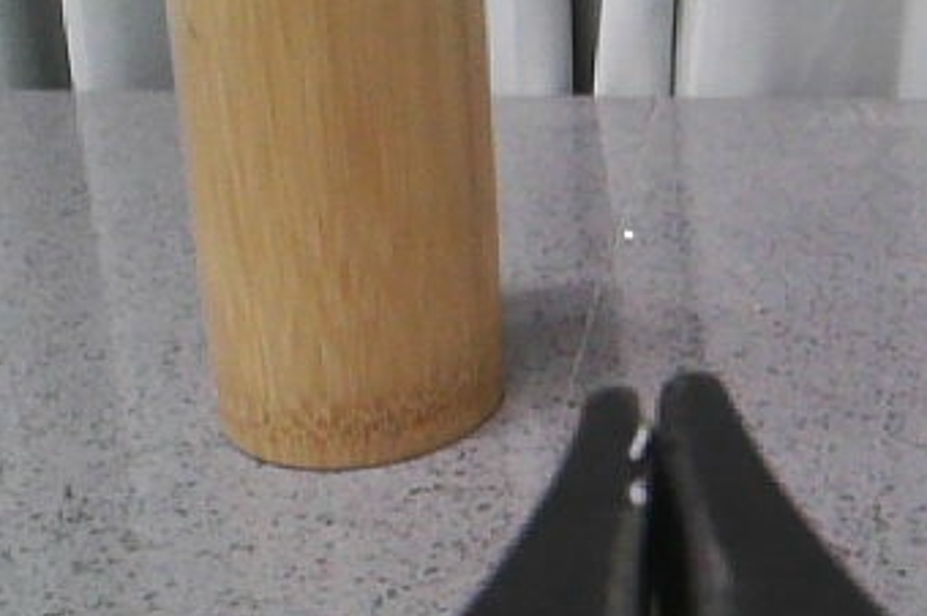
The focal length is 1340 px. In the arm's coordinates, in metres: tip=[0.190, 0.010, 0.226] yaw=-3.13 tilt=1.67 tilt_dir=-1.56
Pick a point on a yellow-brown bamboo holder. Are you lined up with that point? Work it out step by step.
Yellow-brown bamboo holder: pixel (339, 194)
Going straight down, the gripper lands: below the image
Gap right in the image ≈ -0.084 m
Gap up in the image ≈ 0.206 m
Image right, in the arm's axes = (cos(yaw), sin(yaw)) = (cos(-3.13), sin(-3.13)) = (-1.000, -0.012)
Image up, in the arm's axes = (-sin(yaw), cos(yaw)) = (0.012, -1.000)
Move = gap right × image right + gap up × image up = -0.084 × (-1.000, -0.012) + 0.206 × (0.012, -1.000) = (0.086, -0.205) m
Goal = tip + move = (0.190, 0.010) + (0.086, -0.205) = (0.276, -0.195) m
Length of the move = √(0.086² + (-0.205)²) = 0.222 m
Lined up (within 0.02 m)? 0.222 ≥ 0.02, so no
